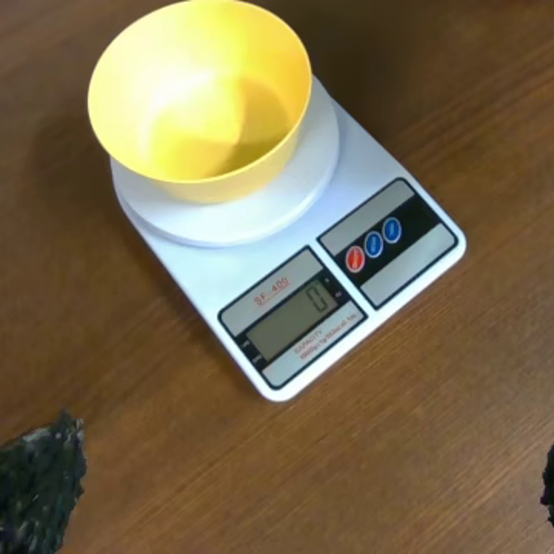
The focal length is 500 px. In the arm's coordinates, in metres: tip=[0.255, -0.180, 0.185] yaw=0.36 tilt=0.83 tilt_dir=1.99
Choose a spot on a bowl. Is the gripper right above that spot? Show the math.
Bowl: at (200, 99)
Where the gripper would land: (342, 468)
Gap right in the picture ≈ -0.087 m
Gap up in the picture ≈ 0.214 m
Picture right, in the arm's axes = (cos(yaw), sin(yaw)) = (cos(0.36), sin(0.36)) = (0.936, 0.352)
Picture up, in the arm's axes = (-sin(yaw), cos(yaw)) = (-0.352, 0.936)
Move = gap right × picture right + gap up × picture up = -0.087 × (0.936, 0.352) + 0.214 × (-0.352, 0.936) = (-0.157, 0.170) m
New position = tip + move = (0.255, -0.180) + (-0.157, 0.170) = (0.098, -0.010) m
Distance to move = √((-0.157)² + 0.170²) = 0.231 m
Lined up (within 0.02 m)? 0.231 ≥ 0.02, so no
